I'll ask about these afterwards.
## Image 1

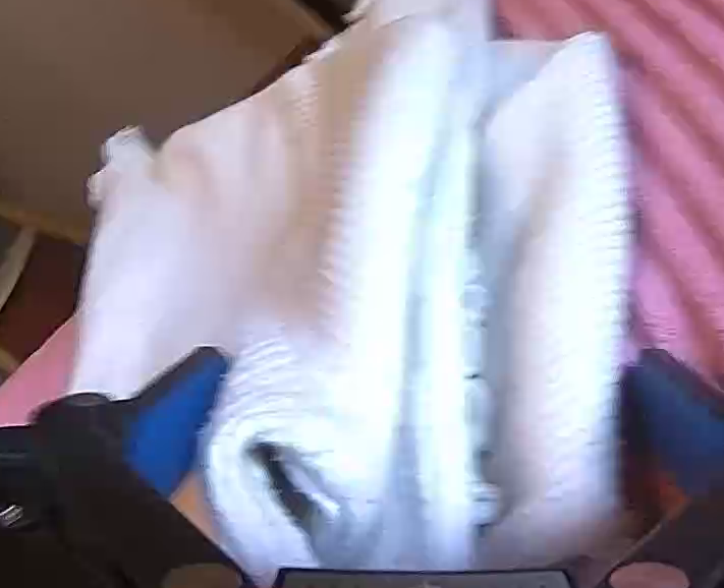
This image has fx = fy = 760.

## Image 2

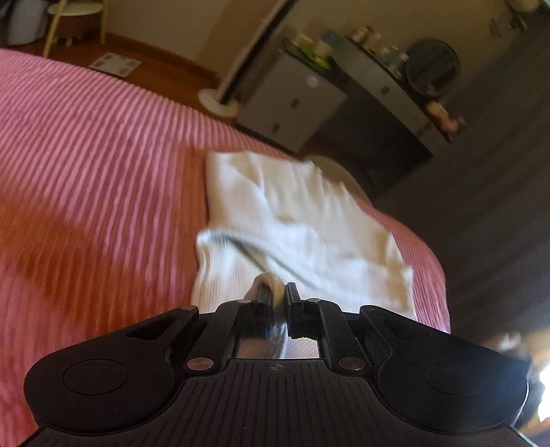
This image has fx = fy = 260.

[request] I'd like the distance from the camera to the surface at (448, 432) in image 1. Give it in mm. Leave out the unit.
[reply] 120
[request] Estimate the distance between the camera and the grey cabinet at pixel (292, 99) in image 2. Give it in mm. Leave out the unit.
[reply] 1196
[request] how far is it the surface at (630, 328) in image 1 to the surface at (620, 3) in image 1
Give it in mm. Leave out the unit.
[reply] 100
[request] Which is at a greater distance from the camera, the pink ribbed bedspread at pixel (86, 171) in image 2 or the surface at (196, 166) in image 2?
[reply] surface at (196, 166) in image 2
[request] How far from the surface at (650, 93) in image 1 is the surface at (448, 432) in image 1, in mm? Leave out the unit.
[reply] 98
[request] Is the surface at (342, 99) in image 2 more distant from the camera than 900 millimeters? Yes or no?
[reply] Yes
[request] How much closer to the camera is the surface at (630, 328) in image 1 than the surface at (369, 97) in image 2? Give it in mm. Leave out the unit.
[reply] 1387
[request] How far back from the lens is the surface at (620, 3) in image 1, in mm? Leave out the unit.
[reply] 187
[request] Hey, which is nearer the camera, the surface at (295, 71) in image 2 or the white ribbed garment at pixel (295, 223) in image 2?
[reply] white ribbed garment at pixel (295, 223) in image 2
